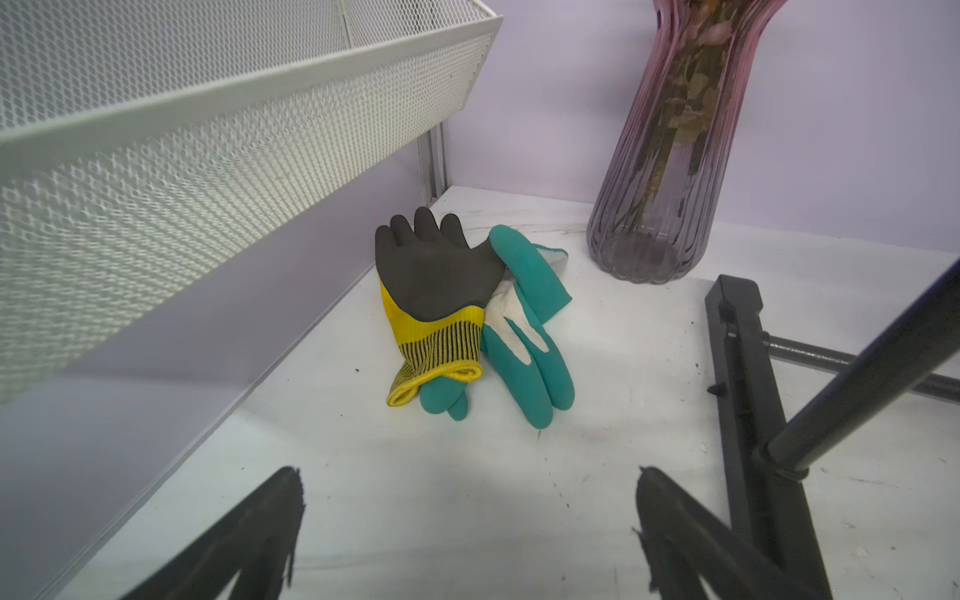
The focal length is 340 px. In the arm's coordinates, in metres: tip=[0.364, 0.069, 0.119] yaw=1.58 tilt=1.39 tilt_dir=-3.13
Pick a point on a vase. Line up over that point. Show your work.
Vase: at (648, 230)
Where the gripper would land: (481, 597)
Gap right in the picture ~ 0.147 m
Gap up in the picture ~ 0.210 m
Picture right, in the arm's axes = (cos(yaw), sin(yaw)) = (cos(1.58), sin(1.58)) = (-0.009, 1.000)
Picture up, in the arm's axes = (-sin(yaw), cos(yaw)) = (-1.000, -0.009)
Move = gap right * picture right + gap up * picture up = 0.147 * (-0.009, 1.000) + 0.210 * (-1.000, -0.009) = (-0.211, 0.145) m
New position = tip + move = (0.364, 0.069) + (-0.211, 0.145) = (0.153, 0.214) m
Distance to move = sqrt((-0.211)**2 + 0.145**2) = 0.256 m
Already lined up (within 0.02 m)? 0.256 >= 0.02, so no
